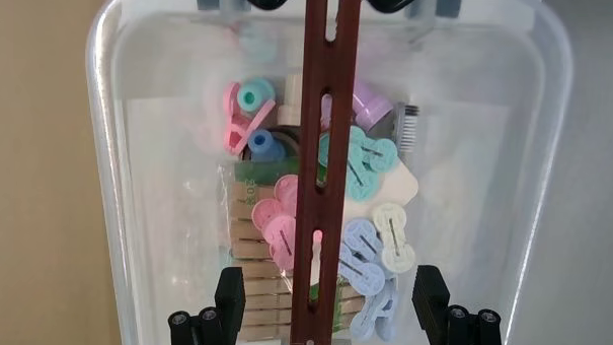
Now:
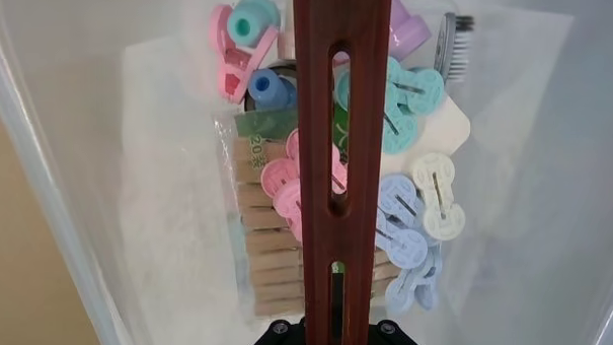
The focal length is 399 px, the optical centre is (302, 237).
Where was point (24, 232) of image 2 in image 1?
[33, 256]
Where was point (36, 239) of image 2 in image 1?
[44, 262]
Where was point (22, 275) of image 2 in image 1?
[31, 297]
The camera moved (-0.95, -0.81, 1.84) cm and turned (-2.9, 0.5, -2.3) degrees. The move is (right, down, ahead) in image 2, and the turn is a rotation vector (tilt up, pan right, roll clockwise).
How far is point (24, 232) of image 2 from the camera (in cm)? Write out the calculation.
Same point in image 1: (33, 256)
Lens distortion: small
With the camera's turn undone = (33, 256) rotated by (2.9, -0.5, 2.3) degrees = (28, 225)
Parallax in y = 225 - 232 = -7 px, too small to triangulate
Estimated depth ~ 38.7 cm
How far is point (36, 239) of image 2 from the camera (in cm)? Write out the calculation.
Same point in image 1: (44, 262)
Lens distortion: small
With the camera's turn undone = (44, 262) rotated by (2.9, -0.5, 2.3) degrees = (39, 231)
Parallax in y = 231 - 239 = -8 px, too small to triangulate
Estimated depth ~ 38.9 cm
